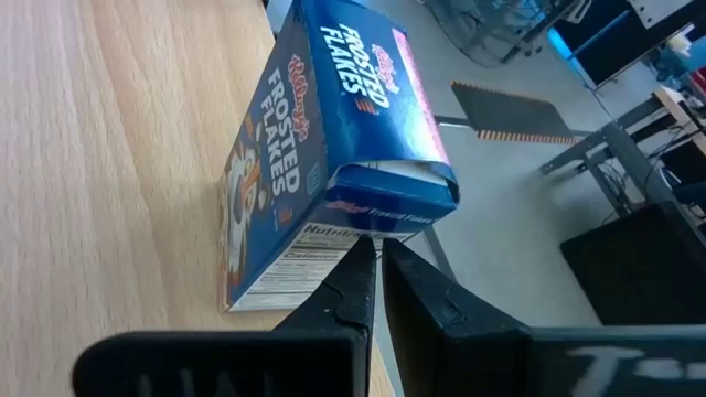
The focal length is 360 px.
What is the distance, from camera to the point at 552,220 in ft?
7.424

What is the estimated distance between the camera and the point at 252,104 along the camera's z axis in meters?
0.138

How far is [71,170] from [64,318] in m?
0.066

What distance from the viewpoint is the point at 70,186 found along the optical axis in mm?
157

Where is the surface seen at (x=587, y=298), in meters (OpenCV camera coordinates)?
(1.352, 0.583, 2.028)

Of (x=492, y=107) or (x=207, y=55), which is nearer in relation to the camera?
(x=207, y=55)

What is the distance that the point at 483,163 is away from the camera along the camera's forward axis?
86.51 inches

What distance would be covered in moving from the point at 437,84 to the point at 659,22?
2.729 metres

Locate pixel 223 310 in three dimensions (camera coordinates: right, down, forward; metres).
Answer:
(-0.059, 0.052, 0.164)

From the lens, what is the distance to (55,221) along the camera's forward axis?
5.84 inches

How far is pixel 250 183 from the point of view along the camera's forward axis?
133 millimetres

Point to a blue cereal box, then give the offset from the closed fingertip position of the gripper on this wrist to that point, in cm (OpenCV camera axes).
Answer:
(320,165), offset (-1.8, -2.6, -2.4)

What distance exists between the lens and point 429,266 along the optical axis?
0.085 meters

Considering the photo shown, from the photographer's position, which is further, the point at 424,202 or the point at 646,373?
the point at 424,202

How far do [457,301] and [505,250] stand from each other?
6.551 ft

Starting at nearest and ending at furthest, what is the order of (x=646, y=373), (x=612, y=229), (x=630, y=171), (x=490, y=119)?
1. (x=646, y=373)
2. (x=612, y=229)
3. (x=630, y=171)
4. (x=490, y=119)

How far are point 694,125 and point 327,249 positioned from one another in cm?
246.1

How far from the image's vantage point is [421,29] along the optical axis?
8.857 ft
